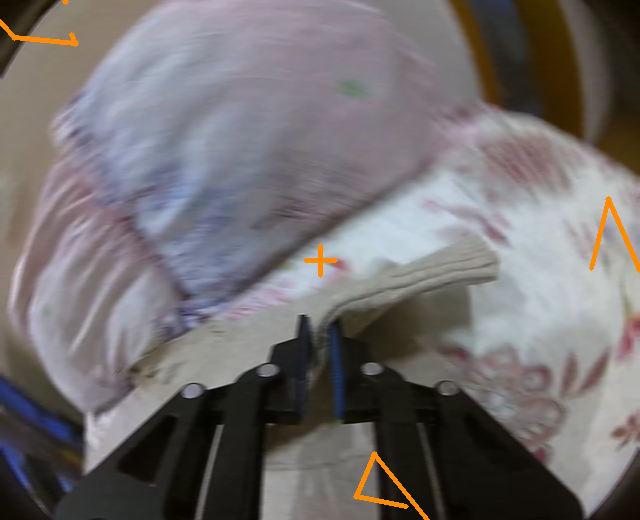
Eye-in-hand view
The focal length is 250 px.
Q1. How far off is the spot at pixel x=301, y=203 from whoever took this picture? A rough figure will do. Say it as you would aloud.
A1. twenty-eight centimetres

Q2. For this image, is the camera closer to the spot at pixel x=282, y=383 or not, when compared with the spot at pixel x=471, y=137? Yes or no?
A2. yes

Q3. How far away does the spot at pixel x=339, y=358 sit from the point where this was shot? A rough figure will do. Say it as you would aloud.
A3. nine centimetres

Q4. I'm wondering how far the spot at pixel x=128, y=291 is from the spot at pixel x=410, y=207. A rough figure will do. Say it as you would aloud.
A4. thirty-five centimetres

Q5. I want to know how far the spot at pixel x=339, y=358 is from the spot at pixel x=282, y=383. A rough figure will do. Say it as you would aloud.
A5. two centimetres

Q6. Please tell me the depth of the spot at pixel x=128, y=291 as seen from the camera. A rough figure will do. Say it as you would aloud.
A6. twenty-five centimetres

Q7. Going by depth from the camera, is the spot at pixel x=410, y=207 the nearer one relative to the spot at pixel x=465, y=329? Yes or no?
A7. no

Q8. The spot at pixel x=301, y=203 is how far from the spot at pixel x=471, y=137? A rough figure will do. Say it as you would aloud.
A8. twenty-three centimetres

